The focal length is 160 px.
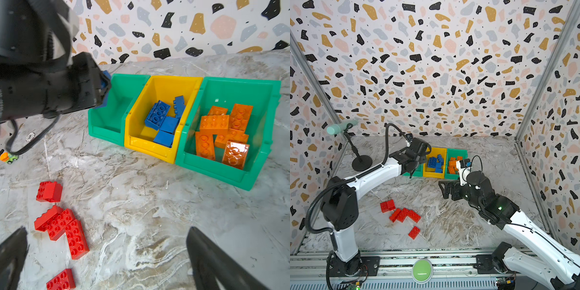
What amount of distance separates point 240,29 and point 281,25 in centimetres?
7.6

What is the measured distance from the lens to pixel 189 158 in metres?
0.333

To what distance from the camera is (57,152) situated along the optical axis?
46.7 centimetres

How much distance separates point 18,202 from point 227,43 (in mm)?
739

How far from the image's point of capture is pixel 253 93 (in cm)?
36.5

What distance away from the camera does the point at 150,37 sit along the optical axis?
556 millimetres

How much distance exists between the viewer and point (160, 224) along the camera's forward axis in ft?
1.065

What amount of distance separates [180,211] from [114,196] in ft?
0.454

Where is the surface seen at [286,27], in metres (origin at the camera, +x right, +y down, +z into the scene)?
(0.322, -0.260, 0.473)

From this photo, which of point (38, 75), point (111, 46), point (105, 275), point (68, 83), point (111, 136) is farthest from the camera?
point (111, 46)

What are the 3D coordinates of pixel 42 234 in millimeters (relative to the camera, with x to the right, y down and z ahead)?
(-249, 205, 347)

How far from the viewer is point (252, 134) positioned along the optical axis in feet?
1.206

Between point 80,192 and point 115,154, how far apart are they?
0.417ft

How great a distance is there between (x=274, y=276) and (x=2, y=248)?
0.342 metres

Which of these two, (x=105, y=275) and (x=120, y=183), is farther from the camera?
(x=120, y=183)

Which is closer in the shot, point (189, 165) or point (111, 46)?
point (189, 165)

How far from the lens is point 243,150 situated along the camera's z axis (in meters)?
0.332

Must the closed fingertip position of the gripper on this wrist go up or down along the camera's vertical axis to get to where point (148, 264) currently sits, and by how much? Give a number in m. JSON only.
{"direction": "down", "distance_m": 0.146}

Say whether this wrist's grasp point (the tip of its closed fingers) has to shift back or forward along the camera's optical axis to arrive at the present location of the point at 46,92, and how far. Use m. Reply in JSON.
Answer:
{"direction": "forward", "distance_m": 0.065}

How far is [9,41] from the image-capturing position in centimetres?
10.4

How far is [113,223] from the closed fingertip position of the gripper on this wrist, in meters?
0.270

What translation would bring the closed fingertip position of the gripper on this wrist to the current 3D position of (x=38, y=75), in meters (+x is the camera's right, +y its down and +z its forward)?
(-0.089, -0.119, 0.055)

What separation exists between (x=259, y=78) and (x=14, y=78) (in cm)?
50.8

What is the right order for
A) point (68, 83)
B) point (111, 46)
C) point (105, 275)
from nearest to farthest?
point (68, 83) < point (105, 275) < point (111, 46)

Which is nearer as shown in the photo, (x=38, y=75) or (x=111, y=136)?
(x=38, y=75)

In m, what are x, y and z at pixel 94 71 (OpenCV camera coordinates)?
(-0.069, -0.092, 0.208)

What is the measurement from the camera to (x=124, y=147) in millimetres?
429
